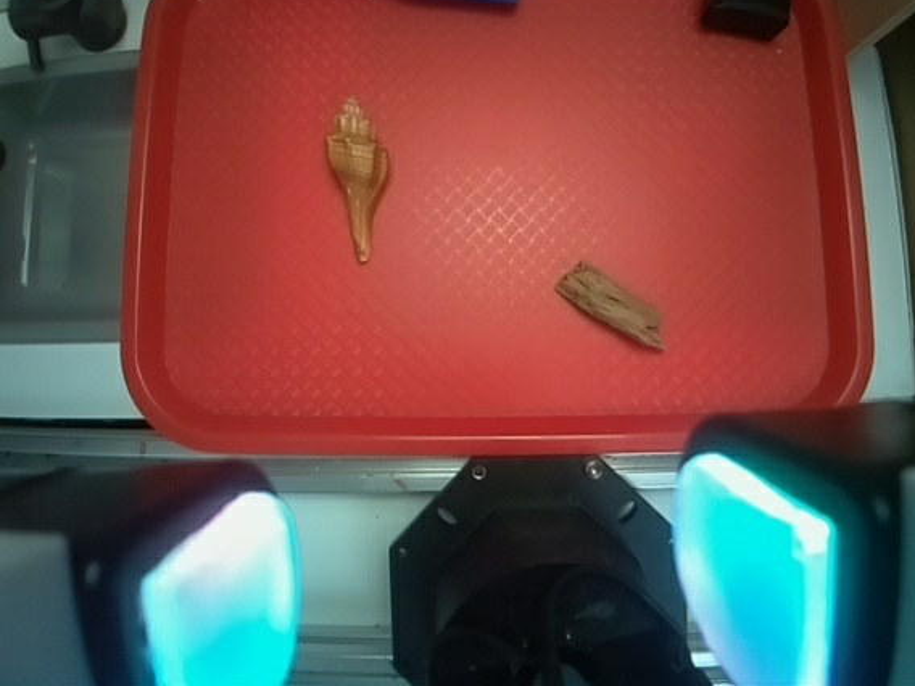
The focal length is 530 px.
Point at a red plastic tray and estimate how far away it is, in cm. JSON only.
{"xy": [482, 422], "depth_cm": 29.7}
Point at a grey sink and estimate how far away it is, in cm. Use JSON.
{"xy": [50, 203], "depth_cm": 31.7}
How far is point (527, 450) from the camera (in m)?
0.287
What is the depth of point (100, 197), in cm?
31.7
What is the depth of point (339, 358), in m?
0.303
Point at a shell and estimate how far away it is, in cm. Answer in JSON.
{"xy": [358, 169], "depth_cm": 29.8}
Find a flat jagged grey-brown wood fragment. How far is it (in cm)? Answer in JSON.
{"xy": [609, 308], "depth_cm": 30.2}
